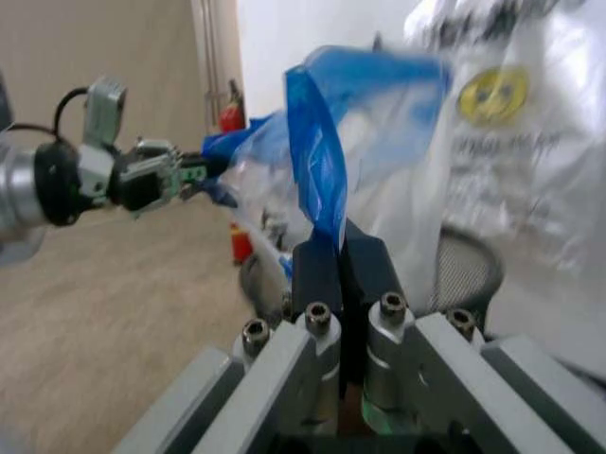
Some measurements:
I need to know: is the surface at <153, 120> over 1.5 metres from the camera?
yes

How far from the surface at <47, 77> is the surface at <137, 64> (m)? Number only.
0.5

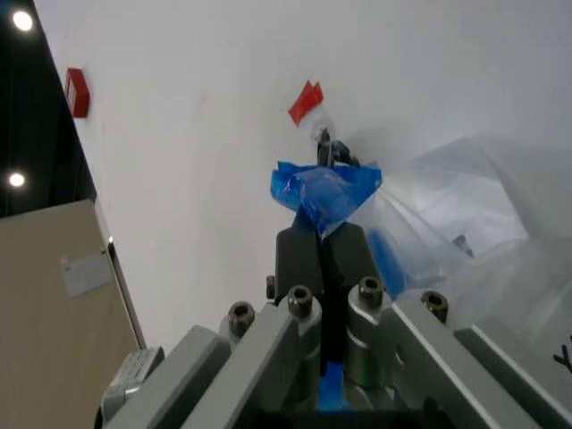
I need to know: is the surface at <231, 59> over 1 metre from the camera?
no

How far from the surface at <475, 138> is the surface at <46, 408> (m)? Number only.
2.3

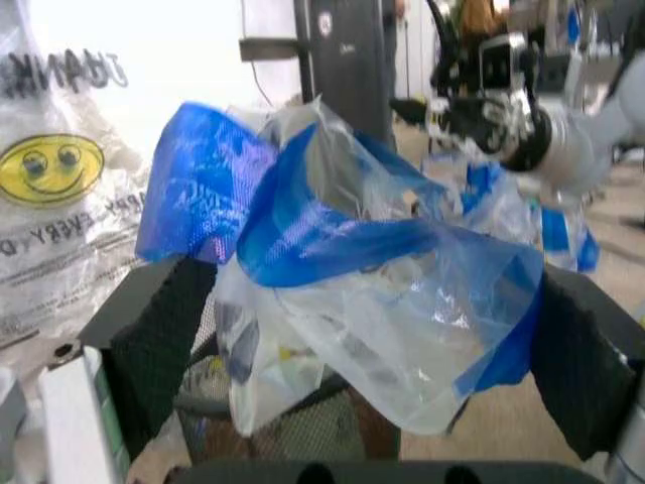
I need to know: is the surface at <512, 148> over 0.54 metres from the camera?
no

How far from the surface at <525, 231> is the surface at <74, 262> (m)? Number only.
0.8

